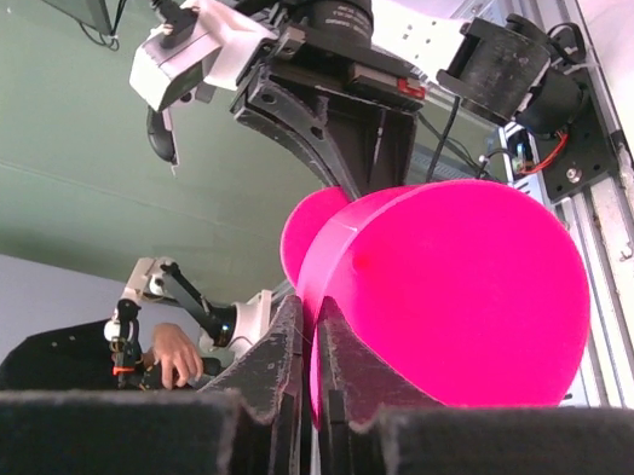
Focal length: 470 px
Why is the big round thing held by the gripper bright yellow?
It's actually bright pink, not yellow.

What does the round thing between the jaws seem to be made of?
Probably plastic

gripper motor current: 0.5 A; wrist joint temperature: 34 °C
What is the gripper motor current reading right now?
0.5 A

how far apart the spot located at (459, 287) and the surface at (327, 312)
approx. 2.6 inches

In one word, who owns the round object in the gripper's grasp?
Unknown

